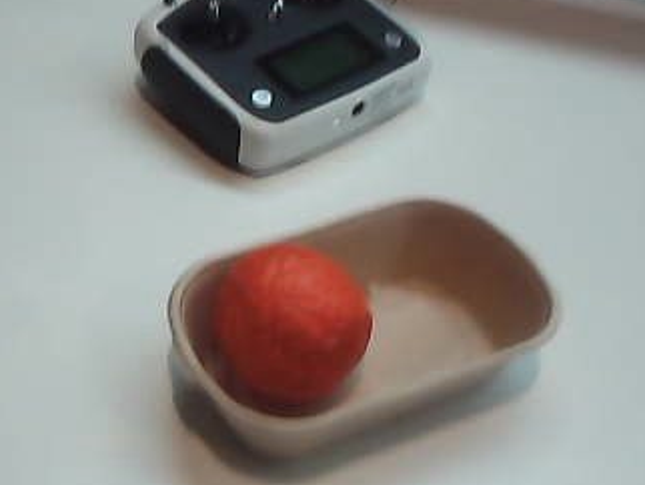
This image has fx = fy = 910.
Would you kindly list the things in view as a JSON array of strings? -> ["red-orange ball-like object", "tan open container", "grey and black controller with a screen", "pale tabletop"]
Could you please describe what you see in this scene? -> A round, red-orange object with a slightly wrinkled surface sits at the left end of an open tan container. Behind the container is a grey and black handheld controller with a small screen, partly cut off by the top of the photo. Both rest on a pale, plain surface.
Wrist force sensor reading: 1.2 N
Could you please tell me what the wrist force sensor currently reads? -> It reads 1.2 N.
Estimate depth: the paper lunchbox located at (507,287). Report lengths in cm. Write numbers in words. -> forty-nine centimetres
Say how far the paper lunchbox located at (507,287) is from the surface at (643,187). Report lengths in cm. Write numbers in words. -> seventeen centimetres
Roughly how far is the surface at (321,27) from the surface at (233,365) in the actual scene in cm? Write numbers in words. -> twenty-nine centimetres
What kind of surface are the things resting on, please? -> They are resting on a smooth, whitish surface that looks like a tabletop.
